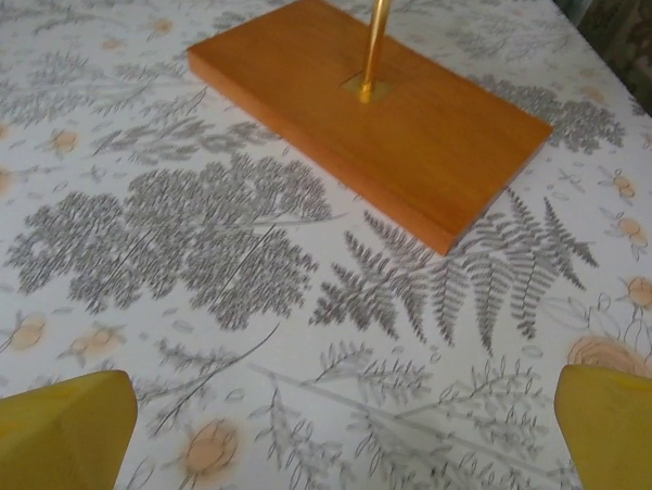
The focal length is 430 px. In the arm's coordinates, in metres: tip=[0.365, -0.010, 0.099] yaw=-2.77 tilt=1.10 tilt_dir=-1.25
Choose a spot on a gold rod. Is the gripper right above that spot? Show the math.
Gold rod: at (379, 23)
Going straight down, the gripper lands at: (324, 460)
Error right in the image ≈ 0.024 m
Error up in the image ≈ 0.203 m
Image right, in the arm's axes = (cos(yaw), sin(yaw)) = (cos(-2.77), sin(-2.77)) = (-0.932, -0.363)
Image up, in the arm's axes = (-sin(yaw), cos(yaw)) = (0.363, -0.932)
Move = error right * image right + error up * image up = 0.024 * (-0.932, -0.363) + 0.203 * (0.363, -0.932) = (0.051, -0.198) m
Goal = tip + move = (0.365, -0.010) + (0.051, -0.198) = (0.416, -0.208) m
Length of the move = sqrt(0.051^2 + (-0.198)^2) = 0.204 m
Lined up (within 0.02 m)? 0.204 >= 0.02, so no
